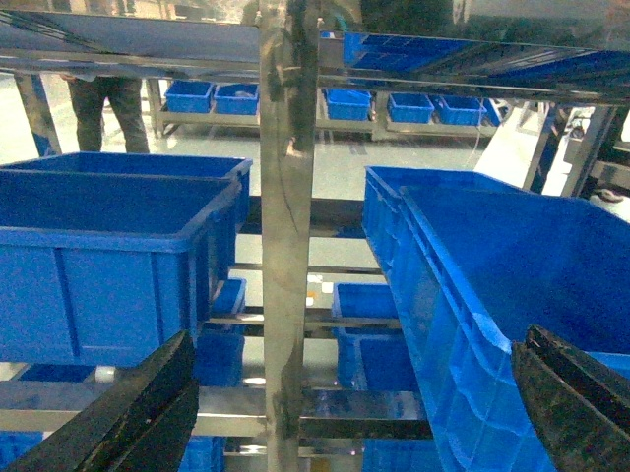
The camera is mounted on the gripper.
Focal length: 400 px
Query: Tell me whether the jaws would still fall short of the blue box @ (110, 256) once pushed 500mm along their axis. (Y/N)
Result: N
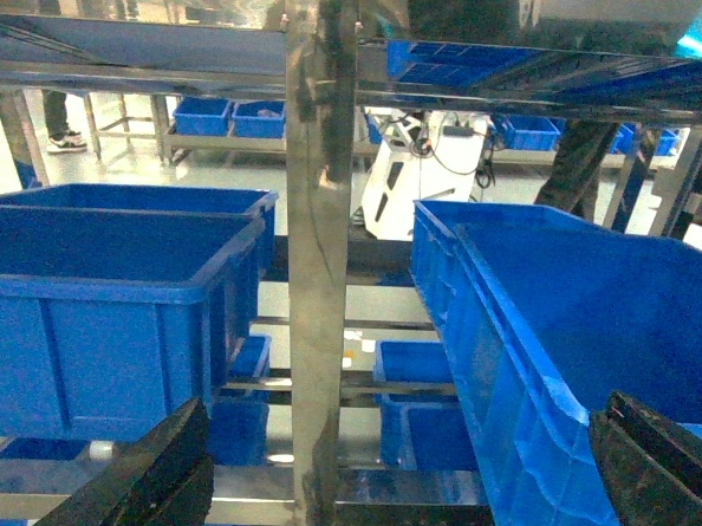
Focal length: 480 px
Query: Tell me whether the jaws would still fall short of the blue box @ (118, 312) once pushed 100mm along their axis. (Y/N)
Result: Y
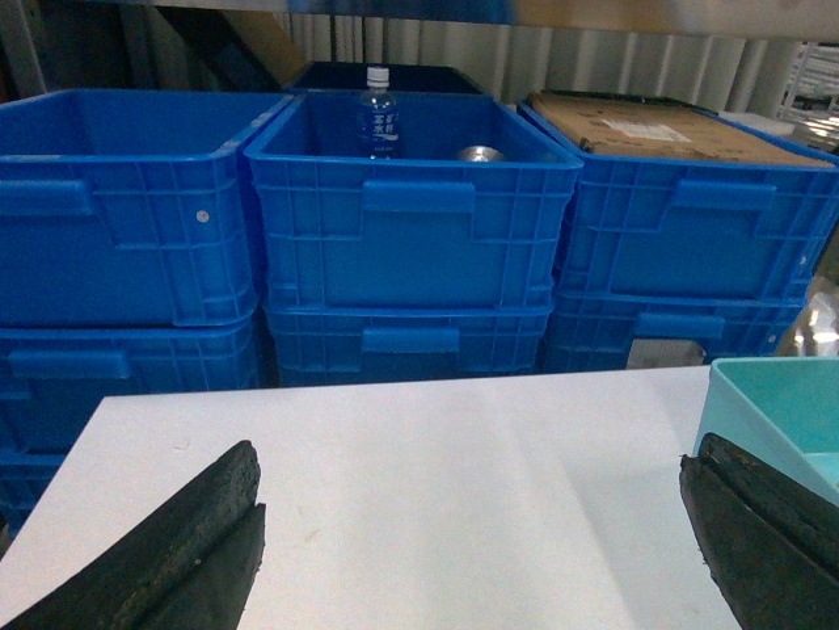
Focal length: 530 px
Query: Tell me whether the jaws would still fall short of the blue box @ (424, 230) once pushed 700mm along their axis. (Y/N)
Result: N
